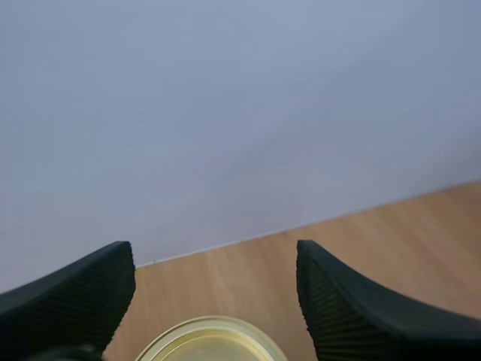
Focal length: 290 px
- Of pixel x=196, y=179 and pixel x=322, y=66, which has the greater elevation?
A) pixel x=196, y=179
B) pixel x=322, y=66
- B
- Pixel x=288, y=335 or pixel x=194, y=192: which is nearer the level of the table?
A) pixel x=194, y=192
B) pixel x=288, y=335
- B
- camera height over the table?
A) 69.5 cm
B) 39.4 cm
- B
